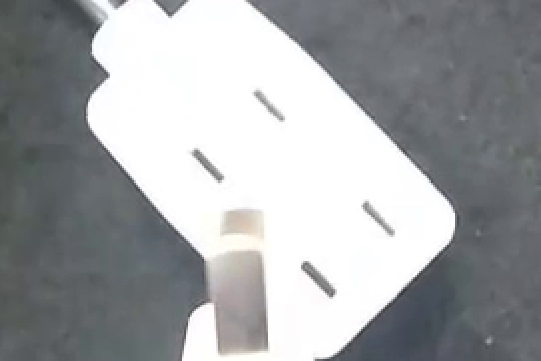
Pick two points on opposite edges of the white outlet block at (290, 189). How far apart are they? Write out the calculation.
Actual size ≈ 5.4 cm
Edges: (114, 13), (396, 295)
Size in the image = sqrt((396 - 114)^2 + (295 - 13)^2) = 399 px
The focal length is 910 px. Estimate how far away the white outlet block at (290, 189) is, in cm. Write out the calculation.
Distance = focal length * actual size / size in the image = 910 * 5.4 / 399 = 12.3 cm
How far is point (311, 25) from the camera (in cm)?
14.3
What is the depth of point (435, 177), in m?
0.144
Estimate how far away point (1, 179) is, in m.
0.141
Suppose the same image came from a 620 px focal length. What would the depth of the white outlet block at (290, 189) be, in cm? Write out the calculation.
Distance = focal length * actual size / size in the image = 620 * 5.4 / 399 = 8.4 cm
